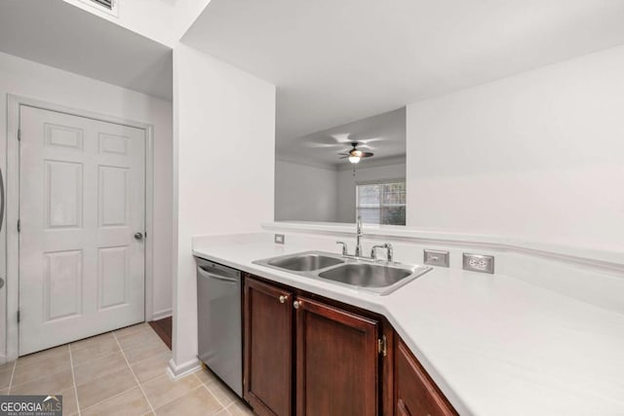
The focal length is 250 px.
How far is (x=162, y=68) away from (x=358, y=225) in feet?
6.90

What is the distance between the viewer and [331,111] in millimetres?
3121

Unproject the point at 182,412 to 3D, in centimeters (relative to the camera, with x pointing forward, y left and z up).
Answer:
(144, 74, -117)

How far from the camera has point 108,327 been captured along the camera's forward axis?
2367mm

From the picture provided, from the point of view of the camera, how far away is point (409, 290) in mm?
1028

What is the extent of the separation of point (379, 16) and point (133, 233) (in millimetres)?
2810

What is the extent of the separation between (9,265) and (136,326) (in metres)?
1.09

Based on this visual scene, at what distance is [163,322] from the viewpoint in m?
2.57

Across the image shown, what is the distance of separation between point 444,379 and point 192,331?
6.03 feet

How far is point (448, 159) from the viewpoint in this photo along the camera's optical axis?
255 cm

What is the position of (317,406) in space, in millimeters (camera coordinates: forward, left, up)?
(1078, -23, -853)

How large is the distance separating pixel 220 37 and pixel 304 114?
1608mm

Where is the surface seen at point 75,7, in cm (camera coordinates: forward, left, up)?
(149, 141, 119)

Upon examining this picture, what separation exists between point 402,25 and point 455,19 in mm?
317

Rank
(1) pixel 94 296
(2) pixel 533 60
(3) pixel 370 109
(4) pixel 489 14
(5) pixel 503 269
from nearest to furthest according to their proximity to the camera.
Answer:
(5) pixel 503 269, (4) pixel 489 14, (2) pixel 533 60, (1) pixel 94 296, (3) pixel 370 109

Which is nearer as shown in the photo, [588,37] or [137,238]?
[588,37]

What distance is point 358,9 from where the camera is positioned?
4.86ft

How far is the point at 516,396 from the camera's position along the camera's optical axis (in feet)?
1.49

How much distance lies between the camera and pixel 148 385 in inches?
65.6

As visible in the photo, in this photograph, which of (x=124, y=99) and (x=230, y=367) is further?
(x=124, y=99)

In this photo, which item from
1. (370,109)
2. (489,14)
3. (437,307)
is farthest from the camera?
(370,109)

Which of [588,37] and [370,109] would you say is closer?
[588,37]

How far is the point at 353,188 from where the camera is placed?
6.99 metres
